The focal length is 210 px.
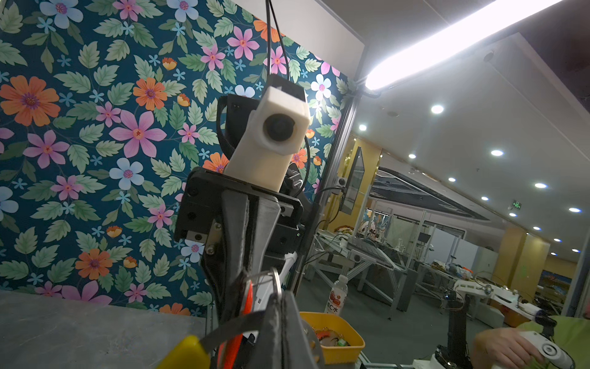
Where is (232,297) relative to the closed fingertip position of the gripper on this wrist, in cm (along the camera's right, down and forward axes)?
(-2.8, 0.7, 2.2)

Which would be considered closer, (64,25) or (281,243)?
(281,243)

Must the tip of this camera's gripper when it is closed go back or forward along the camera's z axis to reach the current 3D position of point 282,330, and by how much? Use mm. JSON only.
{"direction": "back", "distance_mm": 25}

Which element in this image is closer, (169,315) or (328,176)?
(169,315)

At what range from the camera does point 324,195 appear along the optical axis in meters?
0.800

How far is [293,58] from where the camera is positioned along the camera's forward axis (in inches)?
29.51

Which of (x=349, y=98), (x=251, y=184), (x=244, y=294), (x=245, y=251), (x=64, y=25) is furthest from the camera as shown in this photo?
(x=349, y=98)

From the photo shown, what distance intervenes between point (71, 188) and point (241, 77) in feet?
1.927

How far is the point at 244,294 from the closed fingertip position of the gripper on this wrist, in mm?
30

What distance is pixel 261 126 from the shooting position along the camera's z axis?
0.468ft

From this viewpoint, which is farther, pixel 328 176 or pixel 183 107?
pixel 328 176

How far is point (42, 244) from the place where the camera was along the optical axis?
575 mm

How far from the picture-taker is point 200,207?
173mm

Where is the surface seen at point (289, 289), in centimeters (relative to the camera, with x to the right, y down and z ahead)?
(2.6, 37.0, 79.1)

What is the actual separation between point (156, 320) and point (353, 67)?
3.873 ft

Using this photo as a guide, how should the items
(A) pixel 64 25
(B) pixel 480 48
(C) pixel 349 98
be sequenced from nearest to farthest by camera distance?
(B) pixel 480 48
(A) pixel 64 25
(C) pixel 349 98

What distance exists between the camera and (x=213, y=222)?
17.4cm

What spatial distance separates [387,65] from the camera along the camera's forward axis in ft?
2.136

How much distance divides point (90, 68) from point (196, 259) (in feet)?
1.988

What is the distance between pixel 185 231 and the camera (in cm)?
18.6

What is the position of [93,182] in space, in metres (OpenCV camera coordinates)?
(-0.551, -0.013, 0.600)

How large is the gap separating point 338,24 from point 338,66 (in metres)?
0.165

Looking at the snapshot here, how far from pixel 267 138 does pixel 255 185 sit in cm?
5.6

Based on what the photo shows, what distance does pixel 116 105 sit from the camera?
0.600m

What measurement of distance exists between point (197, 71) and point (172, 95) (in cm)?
10.5

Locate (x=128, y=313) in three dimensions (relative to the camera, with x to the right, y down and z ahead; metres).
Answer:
(-0.432, 0.331, 0.576)

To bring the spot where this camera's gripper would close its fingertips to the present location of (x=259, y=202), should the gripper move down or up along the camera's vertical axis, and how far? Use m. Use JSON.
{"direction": "up", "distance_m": 0.039}
